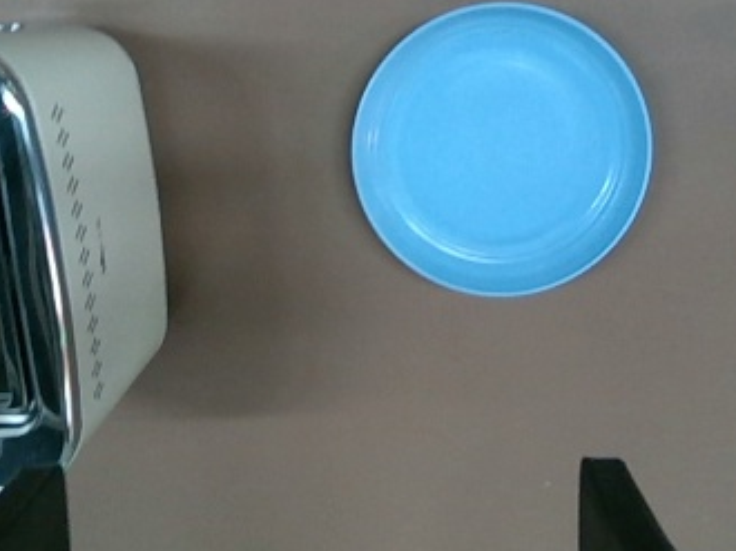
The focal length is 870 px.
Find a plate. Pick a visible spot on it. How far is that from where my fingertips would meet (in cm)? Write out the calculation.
Where the fingertips would meet: pixel (329, 476), depth ≈ 16.4 cm
Plate: pixel (502, 141), depth ≈ 59.0 cm
Forward = object depth - fingertip depth = 59.0 - 16.4 = 42.6 cm
Right of the fingertips ≈ 9.1 cm
Down from the fingertips ≈ -6.8 cm
Distance = √(forward² + right² + down²) = √(42.6² + 9.1² + (-6.8)²) = 44.1 cm
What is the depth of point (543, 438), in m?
0.636
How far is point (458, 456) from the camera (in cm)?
64.3
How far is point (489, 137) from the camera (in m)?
0.590
